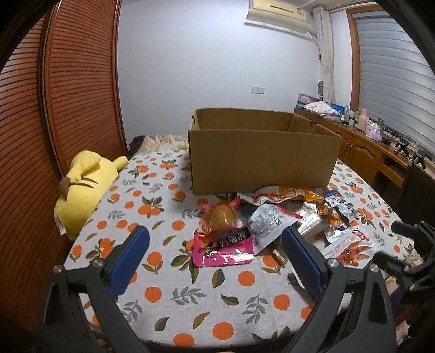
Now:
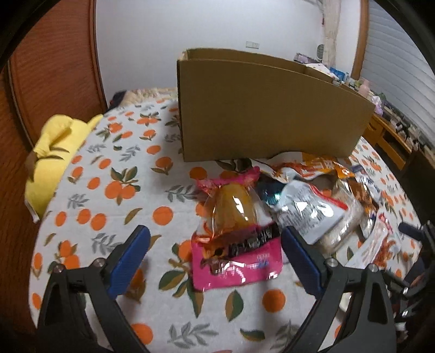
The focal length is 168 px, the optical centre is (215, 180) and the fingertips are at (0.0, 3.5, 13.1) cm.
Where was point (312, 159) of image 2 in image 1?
[285, 190]
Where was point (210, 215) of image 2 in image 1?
[207, 223]
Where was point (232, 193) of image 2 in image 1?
[219, 209]
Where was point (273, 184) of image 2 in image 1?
[252, 207]
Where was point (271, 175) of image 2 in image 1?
[250, 202]
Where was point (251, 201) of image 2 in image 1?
[233, 216]
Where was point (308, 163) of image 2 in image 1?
[282, 192]
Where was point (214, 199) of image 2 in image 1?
[210, 215]
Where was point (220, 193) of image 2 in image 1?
[213, 211]
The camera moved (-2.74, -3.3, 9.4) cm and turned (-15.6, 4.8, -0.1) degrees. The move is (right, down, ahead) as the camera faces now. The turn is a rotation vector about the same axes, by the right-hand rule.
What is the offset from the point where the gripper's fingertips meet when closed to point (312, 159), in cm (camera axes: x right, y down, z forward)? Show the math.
In image 1: (285, 190)
Lens distortion: too large to triangulate
Depth by eye ≈ 20.3 cm
Right of the camera ≈ 13.3 cm
Down from the camera ≈ -2.9 cm
From the fingertips = (right, down, depth) − fingertips = (13.3, -2.9, 20.3) − (0.0, 3.5, 13.1) = (13.3, -6.4, 7.2) cm
Is that point where the fingertips would close? no
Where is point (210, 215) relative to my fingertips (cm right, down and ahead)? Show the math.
In image 1: (207, 223)
Lens distortion: small
Without the rotation = (207, 223) rotated by (15.6, -4.8, 0.1) degrees = (193, 176)
Parallax in y = 176 − 215 = -39 px
Pixels from centre = 176 − 180 = -4 px
Depth = (focal length × move down − pixels from centre × move ahead) ÷ parallax = (168 × (-3.3) − (-4) × 9.4) ÷ (-39) = (-554.4 − (-37.6)) ÷ (-39) = -516.8 ÷ (-39) = 13.3 cm
Right of the camera = (x − centre x) × depth ÷ focal length = (210 − 215) × 13.3 ÷ 168 = -0.4 cm
Down from the camera = (y − centre y) × depth ÷ focal length = (215 − 180) × 13.3 ÷ 168 = 2.8 cm
From the fingertips = (right, down, depth) − fingertips = (-0.4, 2.8, 13.3) − (0.0, 3.5, 13.1) = (-0.4, -0.7, 0.2) cm
Is that point where the fingertips would close? yes
